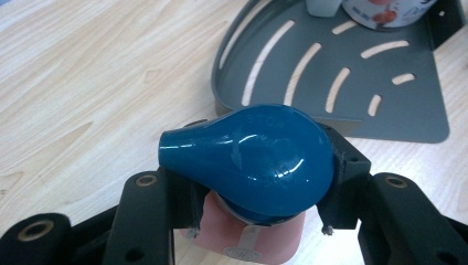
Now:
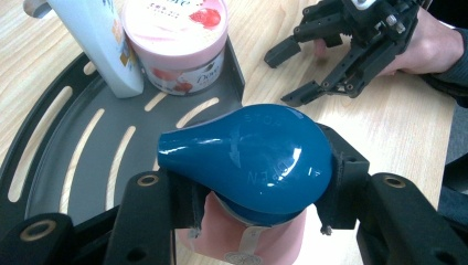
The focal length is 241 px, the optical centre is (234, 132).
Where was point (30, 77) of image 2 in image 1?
out of view
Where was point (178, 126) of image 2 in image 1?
[363, 55]
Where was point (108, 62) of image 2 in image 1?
out of view
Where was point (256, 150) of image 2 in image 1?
moved
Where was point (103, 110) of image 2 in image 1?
[292, 22]
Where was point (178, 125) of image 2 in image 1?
[363, 54]
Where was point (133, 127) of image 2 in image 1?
[318, 44]
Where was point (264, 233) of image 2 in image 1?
moved
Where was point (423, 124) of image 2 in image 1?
out of view
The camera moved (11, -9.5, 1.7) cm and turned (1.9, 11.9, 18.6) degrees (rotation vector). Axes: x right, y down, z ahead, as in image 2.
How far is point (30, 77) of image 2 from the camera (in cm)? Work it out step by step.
Match in image 1: out of view, so can't triangulate
Depth by eye ~ 26.4 cm
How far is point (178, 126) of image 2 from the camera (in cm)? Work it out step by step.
Match in image 1: (363, 55)
Lens distortion: small
Without the rotation = (363, 55) rotated by (-1.9, -11.9, -18.6) degrees = (277, 42)
Disparity in x = 277 - 178 = 99 px
Pixels from centre = 277 - 234 = 43 px
Depth = (focal length * move right - pixels from centre * move ahead) / disparity = (241 * 11 - 43 * 1.7) / 99 = (2651 - 73.1) / 99 = 2577.9 / 99 = 26.0 cm
